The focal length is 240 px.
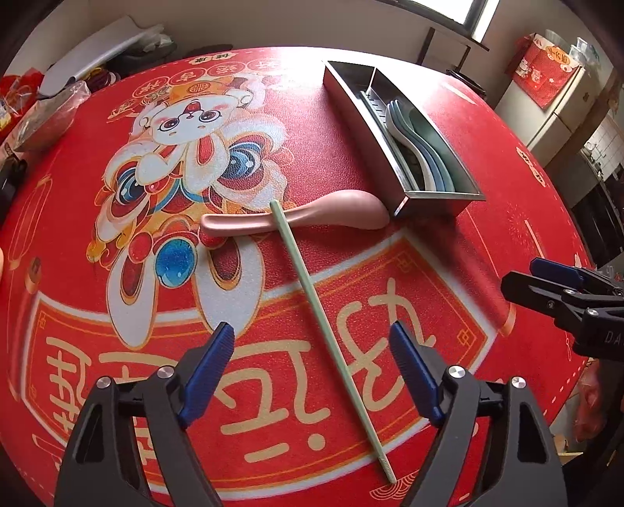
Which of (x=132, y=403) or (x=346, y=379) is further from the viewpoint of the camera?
(x=346, y=379)

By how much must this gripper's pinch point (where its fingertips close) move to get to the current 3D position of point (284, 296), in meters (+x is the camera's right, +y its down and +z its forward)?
(-0.017, -0.010, 0.026)

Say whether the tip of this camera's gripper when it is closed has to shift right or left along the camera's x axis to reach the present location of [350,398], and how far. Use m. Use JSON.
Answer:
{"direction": "right", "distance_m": 0.026}

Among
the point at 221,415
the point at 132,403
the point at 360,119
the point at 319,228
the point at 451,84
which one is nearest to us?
the point at 132,403

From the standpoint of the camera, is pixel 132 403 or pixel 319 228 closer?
pixel 132 403

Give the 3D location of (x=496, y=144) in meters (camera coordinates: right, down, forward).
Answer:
(0.359, -0.223, 0.318)

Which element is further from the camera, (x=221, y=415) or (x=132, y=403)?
(x=221, y=415)

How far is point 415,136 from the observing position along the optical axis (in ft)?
0.706

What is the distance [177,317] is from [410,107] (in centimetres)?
32.9

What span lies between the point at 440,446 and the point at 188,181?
0.235 m

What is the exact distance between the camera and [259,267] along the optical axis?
16.3cm

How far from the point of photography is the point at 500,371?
0.477 ft

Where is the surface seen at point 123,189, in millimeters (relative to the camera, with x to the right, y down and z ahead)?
(-184, -69, 177)

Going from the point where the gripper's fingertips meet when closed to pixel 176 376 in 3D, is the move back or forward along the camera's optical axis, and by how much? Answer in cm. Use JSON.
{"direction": "back", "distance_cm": 6.4}

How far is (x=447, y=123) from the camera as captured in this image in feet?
0.988

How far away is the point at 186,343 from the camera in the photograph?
0.134 m

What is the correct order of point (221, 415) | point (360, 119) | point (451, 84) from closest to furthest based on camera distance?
1. point (221, 415)
2. point (360, 119)
3. point (451, 84)

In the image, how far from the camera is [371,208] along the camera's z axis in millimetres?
173

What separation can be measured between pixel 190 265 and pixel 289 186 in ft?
0.336

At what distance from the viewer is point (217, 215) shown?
160mm

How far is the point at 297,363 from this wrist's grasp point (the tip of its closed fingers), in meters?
0.032

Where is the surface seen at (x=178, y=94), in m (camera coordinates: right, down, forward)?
(-0.198, -0.250, 0.258)

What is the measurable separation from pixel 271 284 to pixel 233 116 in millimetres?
210

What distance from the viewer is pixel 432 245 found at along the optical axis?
0.189 meters

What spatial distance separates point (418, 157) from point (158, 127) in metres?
0.302

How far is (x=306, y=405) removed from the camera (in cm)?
12.8

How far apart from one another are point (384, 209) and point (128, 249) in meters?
0.211
